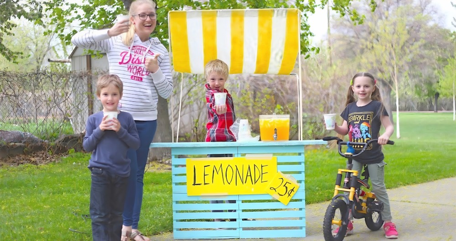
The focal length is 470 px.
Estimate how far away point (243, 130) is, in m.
4.324
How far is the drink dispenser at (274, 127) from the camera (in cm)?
430.5
